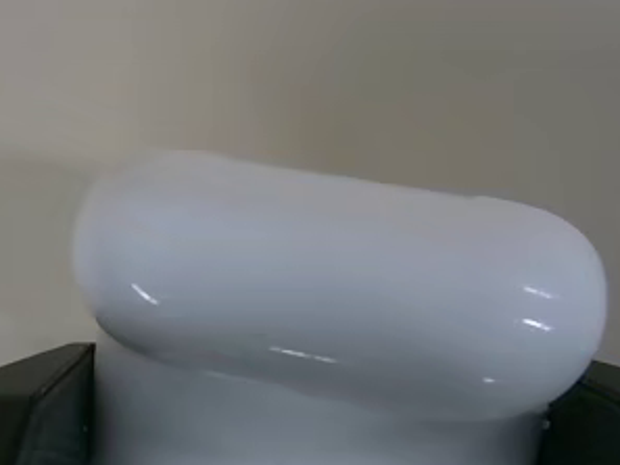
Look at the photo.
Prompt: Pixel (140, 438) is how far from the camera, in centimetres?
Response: Approximately 8.7 cm.

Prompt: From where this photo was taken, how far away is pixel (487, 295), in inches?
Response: 3.0 in or so.

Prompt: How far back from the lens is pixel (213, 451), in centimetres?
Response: It's roughly 8.6 cm from the lens.

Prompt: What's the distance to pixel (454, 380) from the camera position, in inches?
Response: Its depth is about 3.1 in.

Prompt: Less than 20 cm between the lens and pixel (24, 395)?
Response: yep

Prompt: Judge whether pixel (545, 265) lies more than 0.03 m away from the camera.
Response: yep

